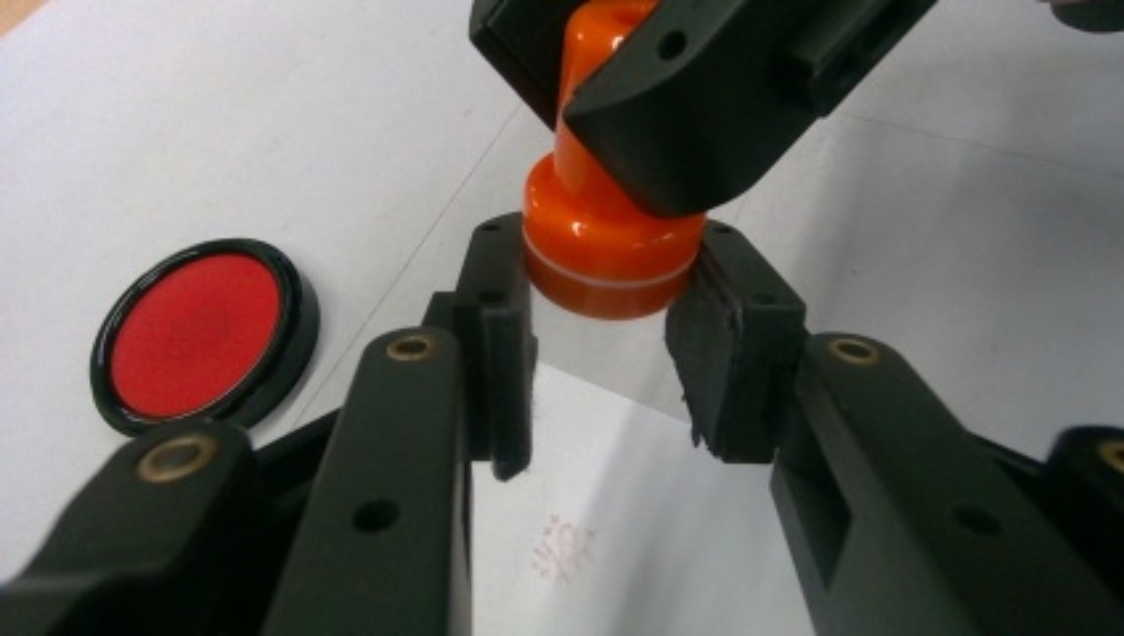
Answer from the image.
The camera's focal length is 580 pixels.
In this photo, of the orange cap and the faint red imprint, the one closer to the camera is the orange cap.
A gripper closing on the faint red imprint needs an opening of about 1.3 cm.
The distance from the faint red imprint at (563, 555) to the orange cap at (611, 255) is 8.6 cm.
